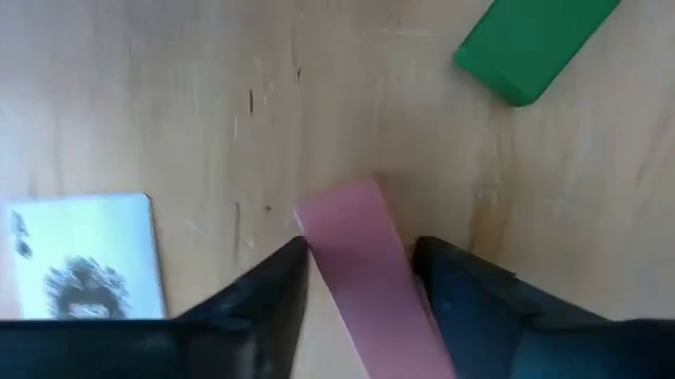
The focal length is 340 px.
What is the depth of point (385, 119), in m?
0.092
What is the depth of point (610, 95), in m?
0.084
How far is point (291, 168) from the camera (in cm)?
9.8
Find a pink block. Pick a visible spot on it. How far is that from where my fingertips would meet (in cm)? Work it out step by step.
Where the fingertips would meet: pixel (371, 252), depth ≈ 11.0 cm
Pink block: pixel (363, 267), depth ≈ 8.9 cm
Forward = object depth - fingertip depth = 8.9 - 11.0 = -2.1 cm
Right of the fingertips ≈ -0.4 cm
Down from the fingertips ≈ 0.1 cm
Distance = √(forward² + right² + down²) = √((-2.1)² + (-0.4)² + 0.1²) = 2.1 cm
